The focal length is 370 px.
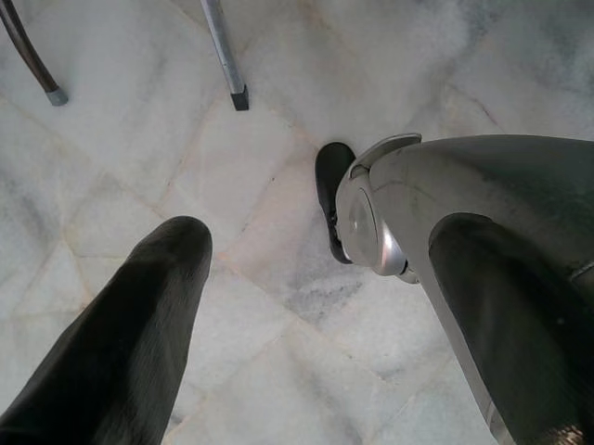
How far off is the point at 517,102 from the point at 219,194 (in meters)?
0.490

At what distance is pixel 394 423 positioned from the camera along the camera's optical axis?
652 mm

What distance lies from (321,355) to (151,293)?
24.29 inches

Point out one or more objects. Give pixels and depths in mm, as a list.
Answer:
- marble floor (140, 167): 611 mm

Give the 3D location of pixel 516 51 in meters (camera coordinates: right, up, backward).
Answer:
(0.332, 0.262, -0.559)

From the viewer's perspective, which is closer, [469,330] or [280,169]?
[469,330]

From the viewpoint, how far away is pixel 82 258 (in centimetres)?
64.1

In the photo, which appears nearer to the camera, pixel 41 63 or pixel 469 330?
pixel 469 330

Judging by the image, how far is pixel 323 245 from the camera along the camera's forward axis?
0.613 m

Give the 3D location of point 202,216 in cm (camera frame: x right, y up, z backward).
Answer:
(-15.8, 1.2, -61.7)

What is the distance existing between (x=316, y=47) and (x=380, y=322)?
1.494 feet

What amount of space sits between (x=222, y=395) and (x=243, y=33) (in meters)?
0.610

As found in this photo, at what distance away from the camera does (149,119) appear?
23.54 inches

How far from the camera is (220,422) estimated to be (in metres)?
0.667

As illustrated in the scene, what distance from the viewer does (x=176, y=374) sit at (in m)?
0.077

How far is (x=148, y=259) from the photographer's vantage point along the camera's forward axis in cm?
7.6

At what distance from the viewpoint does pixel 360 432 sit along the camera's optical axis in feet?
2.157
